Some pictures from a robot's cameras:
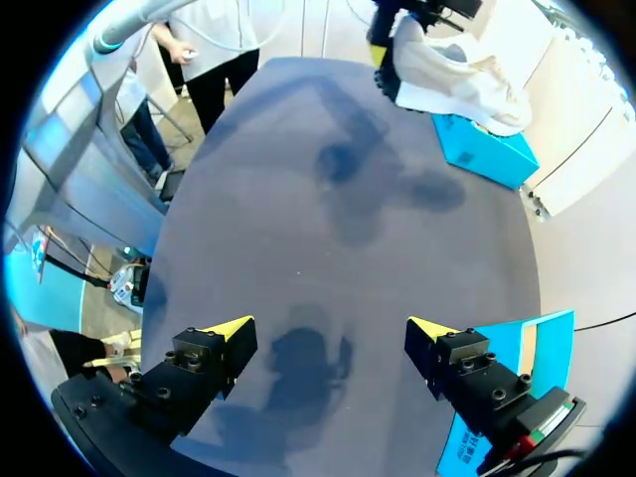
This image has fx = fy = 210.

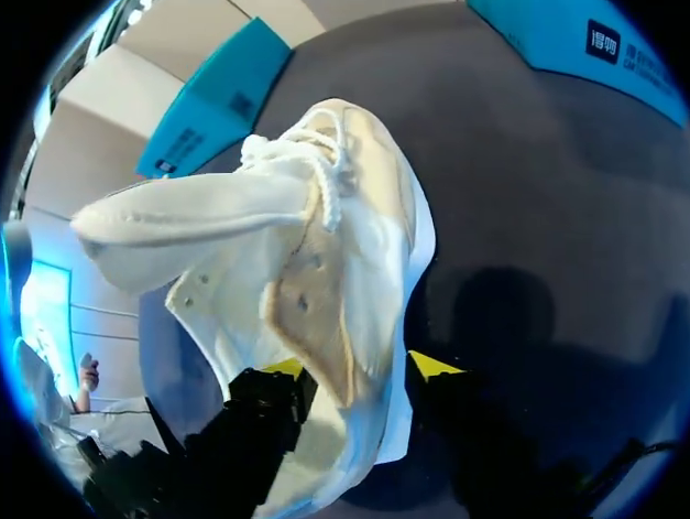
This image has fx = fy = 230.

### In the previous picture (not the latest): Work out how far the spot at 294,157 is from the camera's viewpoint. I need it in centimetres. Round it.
42cm

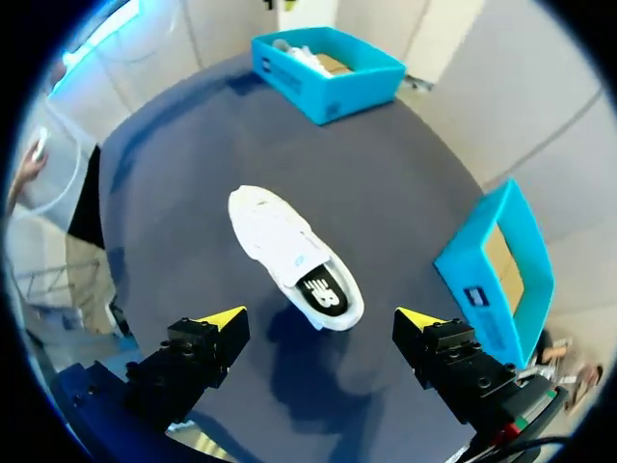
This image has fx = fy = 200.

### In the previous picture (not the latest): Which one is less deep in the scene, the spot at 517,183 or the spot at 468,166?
the spot at 517,183

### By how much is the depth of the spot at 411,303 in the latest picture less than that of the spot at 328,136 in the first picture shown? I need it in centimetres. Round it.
9cm

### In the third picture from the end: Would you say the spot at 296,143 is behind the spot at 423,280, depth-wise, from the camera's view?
yep

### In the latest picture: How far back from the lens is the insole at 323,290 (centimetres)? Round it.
31cm

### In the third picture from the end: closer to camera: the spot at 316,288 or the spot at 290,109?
the spot at 316,288

